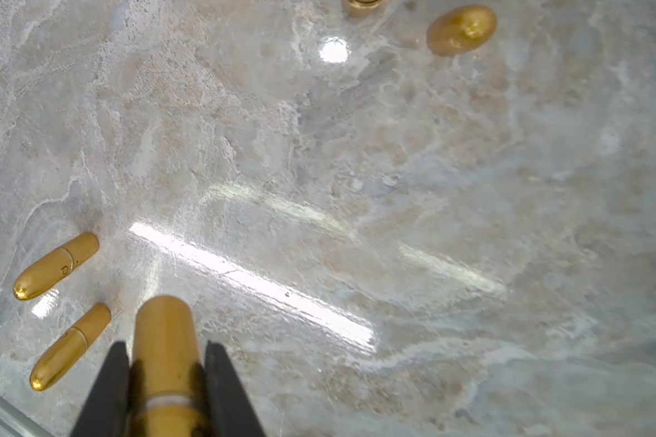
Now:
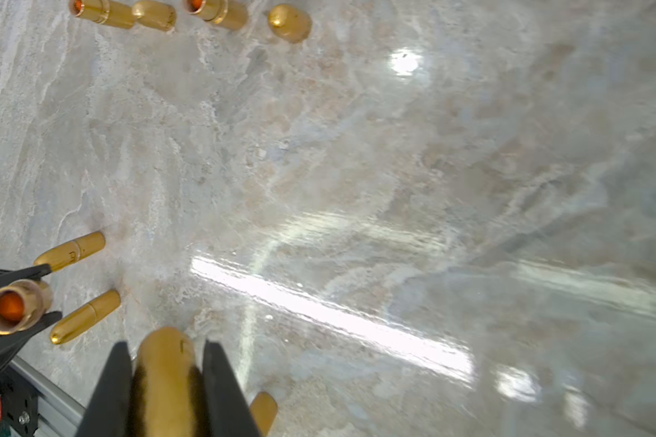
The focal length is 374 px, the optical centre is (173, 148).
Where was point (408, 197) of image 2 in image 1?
[542, 274]
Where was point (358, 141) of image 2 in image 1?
[496, 198]
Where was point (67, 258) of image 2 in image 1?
[58, 274]
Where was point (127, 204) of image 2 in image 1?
[142, 208]
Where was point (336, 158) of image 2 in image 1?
[459, 211]
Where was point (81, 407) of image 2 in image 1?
[35, 426]
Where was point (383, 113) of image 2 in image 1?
[540, 171]
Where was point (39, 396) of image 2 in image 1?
out of view
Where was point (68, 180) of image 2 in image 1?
[52, 161]
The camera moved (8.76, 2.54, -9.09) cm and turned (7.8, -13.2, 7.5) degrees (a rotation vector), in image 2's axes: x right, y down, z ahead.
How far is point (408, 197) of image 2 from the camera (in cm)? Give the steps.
Match in image 1: (542, 274)
Lens distortion: small, but non-square pixels can throw off triangulation
Depth by eye ≈ 22.0 cm
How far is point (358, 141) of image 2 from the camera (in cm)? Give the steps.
Match in image 1: (496, 198)
Lens distortion: small
With the camera's turn undone = (496, 198) rotated by (-7.8, 13.2, -7.5) degrees = (709, 210)
Disparity in x = 709 - 358 = 351 px
Pixels from centre = 709 - 173 = 536 px
Depth = (focal length * move right - pixels from centre * move ahead) / disparity = (374 * 8.76 - 536 * (-9.09)) / 351 = (3276.24 - (-4872.24)) / 351 = 8148.48 / 351 = 23.2 cm
